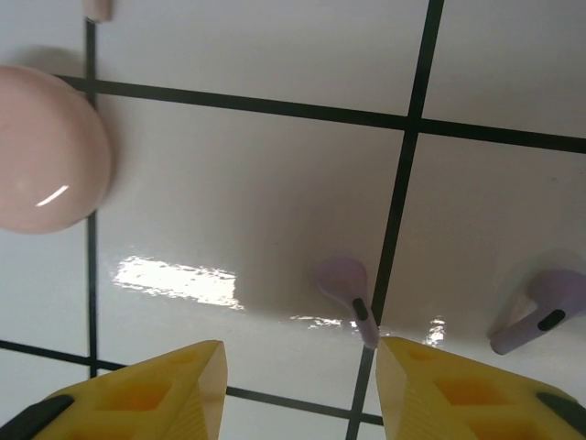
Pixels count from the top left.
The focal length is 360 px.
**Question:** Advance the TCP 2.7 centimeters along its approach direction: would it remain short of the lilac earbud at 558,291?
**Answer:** No

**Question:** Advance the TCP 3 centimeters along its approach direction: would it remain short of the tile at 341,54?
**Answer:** Yes

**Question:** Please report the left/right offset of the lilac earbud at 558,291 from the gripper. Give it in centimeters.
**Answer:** 7.4 centimeters to the right

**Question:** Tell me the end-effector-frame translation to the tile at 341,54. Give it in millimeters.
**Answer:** 11 millimeters to the right, 70 millimeters up, 45 millimeters forward

